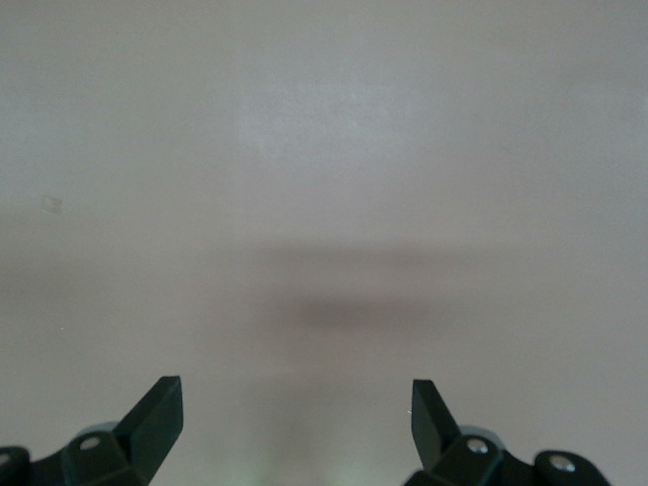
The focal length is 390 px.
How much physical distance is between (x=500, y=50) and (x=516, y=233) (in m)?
0.247

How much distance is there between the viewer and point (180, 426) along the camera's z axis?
15.7 cm

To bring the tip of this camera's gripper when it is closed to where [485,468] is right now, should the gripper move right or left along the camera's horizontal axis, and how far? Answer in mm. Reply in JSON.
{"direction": "right", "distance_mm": 50}

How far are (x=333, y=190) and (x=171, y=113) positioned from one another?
9.87 inches

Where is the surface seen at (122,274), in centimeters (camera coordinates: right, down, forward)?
(-30.9, 4.6, 58.8)

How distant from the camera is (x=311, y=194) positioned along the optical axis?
0.555 metres

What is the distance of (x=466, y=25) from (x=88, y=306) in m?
0.675

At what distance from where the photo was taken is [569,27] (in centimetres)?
50.3

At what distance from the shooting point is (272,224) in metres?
0.565

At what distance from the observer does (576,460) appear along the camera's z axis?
0.314 feet

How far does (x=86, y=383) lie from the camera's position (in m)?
0.622

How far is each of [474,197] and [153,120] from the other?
0.463m

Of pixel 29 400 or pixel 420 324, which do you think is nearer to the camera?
pixel 420 324

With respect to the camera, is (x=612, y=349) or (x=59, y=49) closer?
(x=59, y=49)

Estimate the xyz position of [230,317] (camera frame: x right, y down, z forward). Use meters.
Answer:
(-0.145, 0.110, 0.592)

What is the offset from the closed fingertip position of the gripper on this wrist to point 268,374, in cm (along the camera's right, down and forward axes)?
(-7.9, 14.1, 44.1)

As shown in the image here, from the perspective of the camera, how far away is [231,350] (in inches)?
23.67

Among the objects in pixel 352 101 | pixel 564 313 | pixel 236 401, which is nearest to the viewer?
pixel 352 101

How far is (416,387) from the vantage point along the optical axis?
14.2cm

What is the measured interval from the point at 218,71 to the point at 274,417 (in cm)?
52.2

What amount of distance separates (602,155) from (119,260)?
704mm

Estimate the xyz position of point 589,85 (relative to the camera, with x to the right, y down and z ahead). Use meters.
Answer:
(0.349, -0.211, 0.515)

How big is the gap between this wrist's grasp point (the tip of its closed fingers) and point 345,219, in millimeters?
409

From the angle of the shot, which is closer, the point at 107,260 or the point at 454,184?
the point at 454,184

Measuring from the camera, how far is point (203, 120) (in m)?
0.544

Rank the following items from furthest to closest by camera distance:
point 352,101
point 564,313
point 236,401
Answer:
1. point 236,401
2. point 564,313
3. point 352,101

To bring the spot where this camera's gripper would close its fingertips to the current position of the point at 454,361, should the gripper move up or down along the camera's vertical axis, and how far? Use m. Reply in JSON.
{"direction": "down", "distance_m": 0.117}
